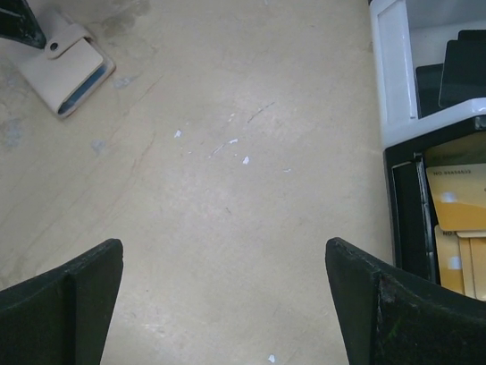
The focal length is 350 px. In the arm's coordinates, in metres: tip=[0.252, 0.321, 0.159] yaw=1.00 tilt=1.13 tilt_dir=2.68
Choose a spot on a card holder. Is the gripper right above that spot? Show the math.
Card holder: pixel (65, 72)
Where the gripper would land: (268, 266)
Error right in the picture ≈ -0.193 m
Error up in the picture ≈ 0.195 m
Picture right, in the arm's axes = (cos(yaw), sin(yaw)) = (cos(1.00), sin(1.00)) = (0.540, 0.841)
Picture up, in the arm's axes = (-sin(yaw), cos(yaw)) = (-0.841, 0.540)
Move = error right × picture right + error up × picture up = -0.193 × (0.540, 0.841) + 0.195 × (-0.841, 0.540) = (-0.268, -0.057) m
Goal = tip + move = (0.252, 0.321) + (-0.268, -0.057) = (-0.016, 0.264) m
Length of the move = √((-0.268)² + (-0.057)²) = 0.274 m
Lined up (within 0.02 m)? 0.274 ≥ 0.02, so no
